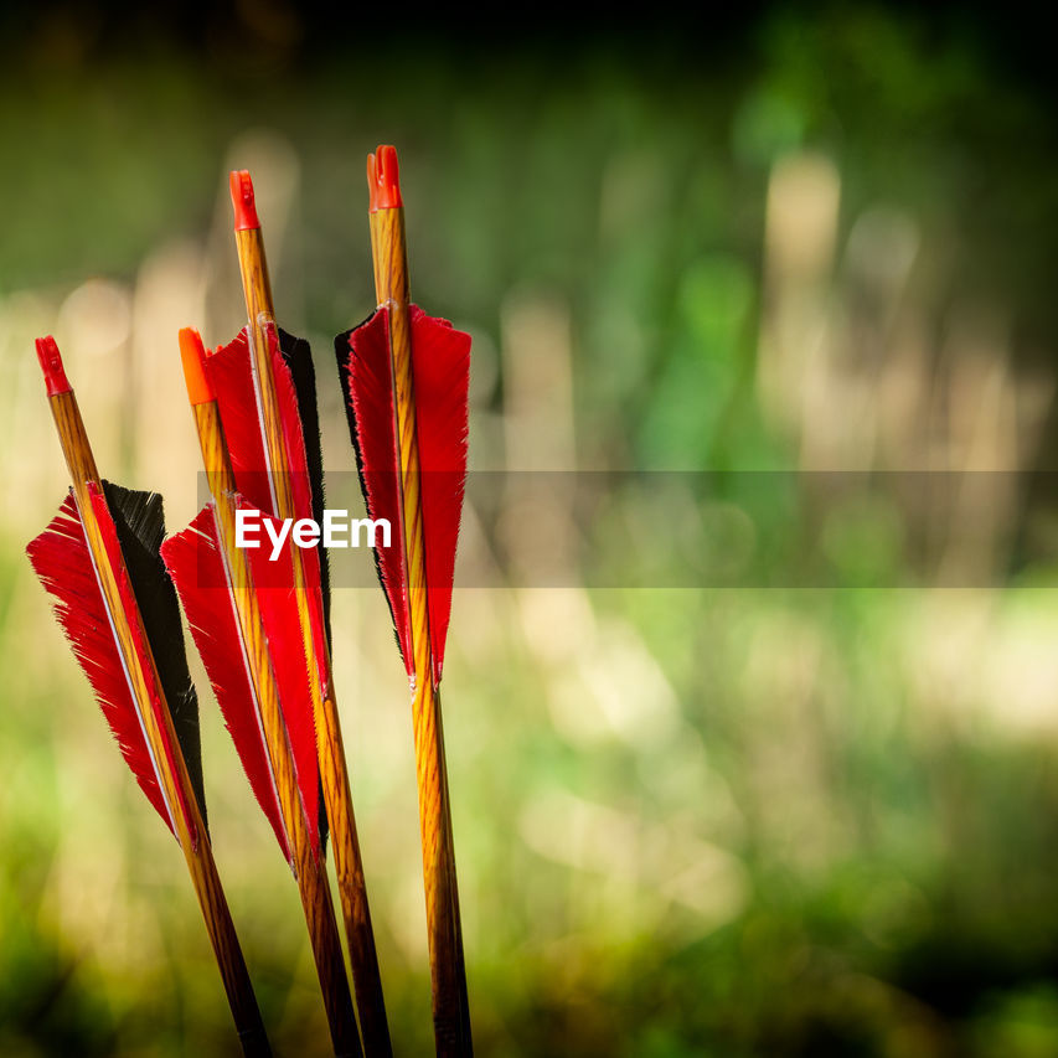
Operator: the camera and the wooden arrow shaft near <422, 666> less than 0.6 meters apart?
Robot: Yes
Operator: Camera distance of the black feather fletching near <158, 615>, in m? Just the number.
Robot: 0.286
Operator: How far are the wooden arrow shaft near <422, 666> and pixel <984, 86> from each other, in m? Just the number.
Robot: 0.331
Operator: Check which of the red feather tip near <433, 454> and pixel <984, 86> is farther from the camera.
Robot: pixel <984, 86>
